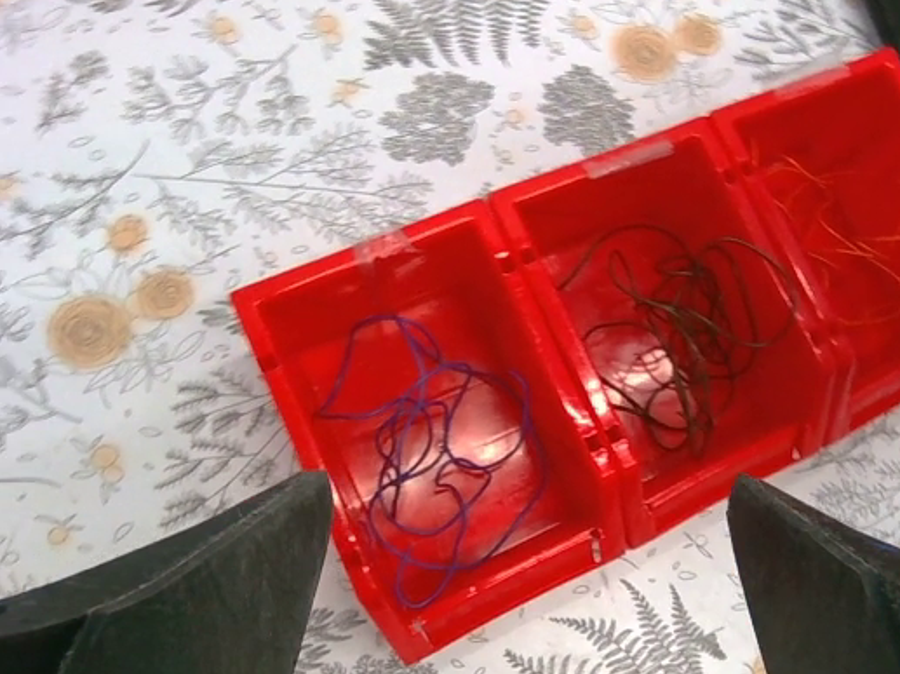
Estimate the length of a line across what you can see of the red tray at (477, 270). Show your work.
True size ≈ 17.7 cm
Edge pixels: (574, 166), (716, 500)
Size in pixels = √((716 − 574)² + (500 − 166)²) = 363 px
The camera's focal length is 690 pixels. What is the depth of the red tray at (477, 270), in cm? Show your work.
Distance = focal length × true size ÷ size in pixels = 690 × 17.7 ÷ 363 = 33.6 cm
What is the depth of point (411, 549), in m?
0.345
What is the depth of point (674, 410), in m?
0.385
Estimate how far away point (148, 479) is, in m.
0.341
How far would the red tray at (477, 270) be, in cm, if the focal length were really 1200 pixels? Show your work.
Distance = focal length × true size ÷ size in pixels = 1200 × 17.7 ÷ 363 = 58.5 cm
